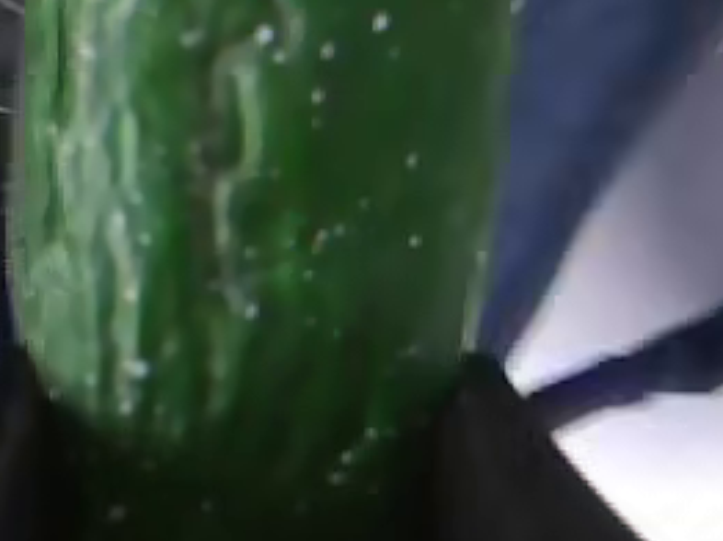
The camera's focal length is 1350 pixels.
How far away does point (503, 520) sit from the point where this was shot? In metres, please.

roughly 0.09 m

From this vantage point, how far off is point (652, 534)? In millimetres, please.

roughly 318 mm

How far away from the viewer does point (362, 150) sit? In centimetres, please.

roughly 9 cm

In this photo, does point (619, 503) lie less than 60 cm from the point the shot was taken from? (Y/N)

Y

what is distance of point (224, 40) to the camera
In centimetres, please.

roughly 8 cm

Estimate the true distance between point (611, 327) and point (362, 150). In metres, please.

roughly 0.24 m

